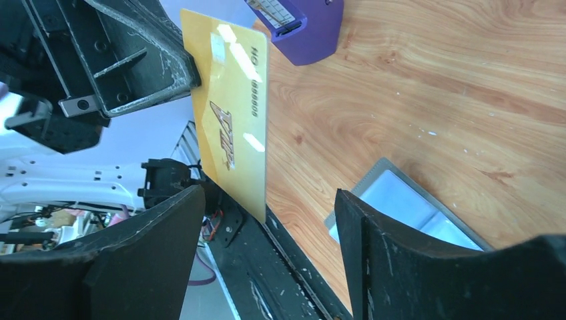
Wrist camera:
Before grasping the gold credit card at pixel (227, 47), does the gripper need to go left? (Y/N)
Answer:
Y
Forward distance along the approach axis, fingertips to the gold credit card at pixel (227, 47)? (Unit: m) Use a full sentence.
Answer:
Along the tool axis, the gold credit card at pixel (227, 47) sits beyond the tool tip by 0.016 meters.
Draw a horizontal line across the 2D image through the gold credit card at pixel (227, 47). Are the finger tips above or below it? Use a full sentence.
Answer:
The finger tips appear below the gold credit card at pixel (227, 47) in the 2D image.
